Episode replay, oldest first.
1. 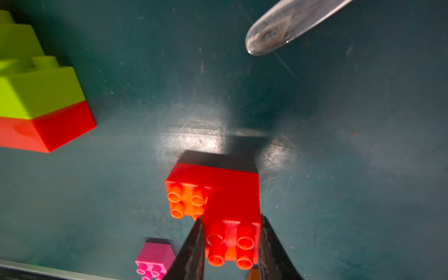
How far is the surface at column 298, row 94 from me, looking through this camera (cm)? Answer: 8.7 centimetres
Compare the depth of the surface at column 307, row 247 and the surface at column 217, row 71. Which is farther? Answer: the surface at column 307, row 247
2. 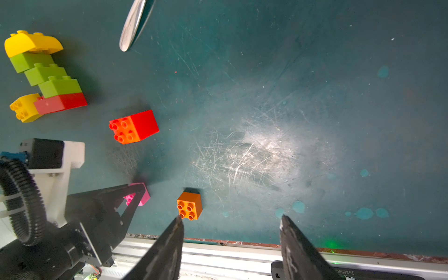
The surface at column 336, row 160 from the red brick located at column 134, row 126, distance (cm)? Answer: 25.2 centimetres
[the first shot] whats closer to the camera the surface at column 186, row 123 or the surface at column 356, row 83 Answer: the surface at column 356, row 83
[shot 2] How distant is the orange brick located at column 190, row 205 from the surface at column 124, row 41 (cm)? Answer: 23.0 centimetres
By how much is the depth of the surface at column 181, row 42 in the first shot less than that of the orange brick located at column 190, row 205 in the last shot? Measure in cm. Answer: 15.6 centimetres
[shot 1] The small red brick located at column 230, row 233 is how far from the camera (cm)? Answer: 8.4 centimetres
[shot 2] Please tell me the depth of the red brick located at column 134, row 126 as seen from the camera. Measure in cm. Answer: 20.7 centimetres
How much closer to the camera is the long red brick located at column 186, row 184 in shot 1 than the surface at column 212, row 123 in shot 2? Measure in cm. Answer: 10.9 centimetres
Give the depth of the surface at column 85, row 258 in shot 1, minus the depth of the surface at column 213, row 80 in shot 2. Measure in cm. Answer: 3.8 centimetres
